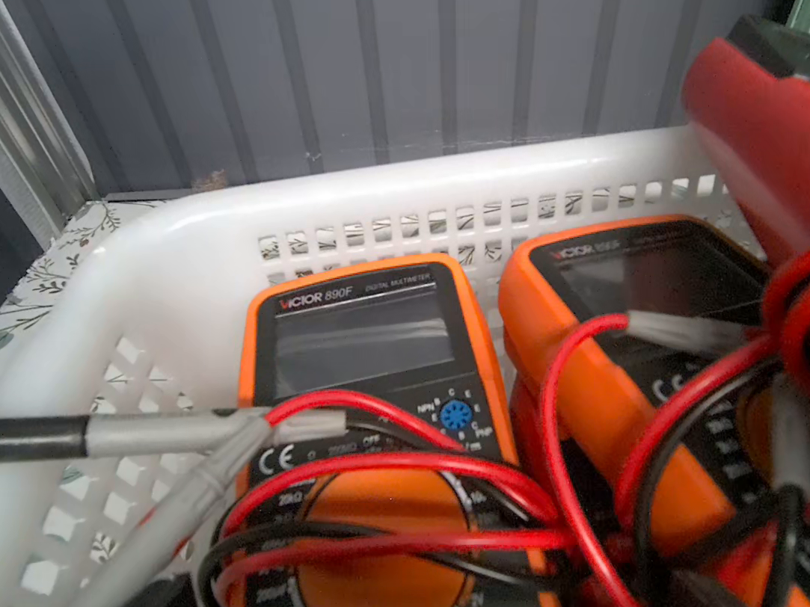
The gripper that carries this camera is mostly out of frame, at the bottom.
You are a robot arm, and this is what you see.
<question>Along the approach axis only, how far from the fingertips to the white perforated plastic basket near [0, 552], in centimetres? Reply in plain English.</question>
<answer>Around 1 centimetre forward.</answer>
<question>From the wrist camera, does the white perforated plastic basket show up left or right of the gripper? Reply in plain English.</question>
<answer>Should be left.</answer>
